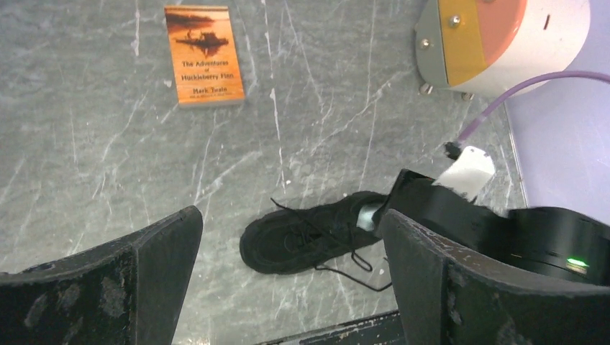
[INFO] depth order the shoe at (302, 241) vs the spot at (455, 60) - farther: spot at (455, 60)
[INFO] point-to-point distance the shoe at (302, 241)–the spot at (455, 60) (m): 0.445
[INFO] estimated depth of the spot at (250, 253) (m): 0.468
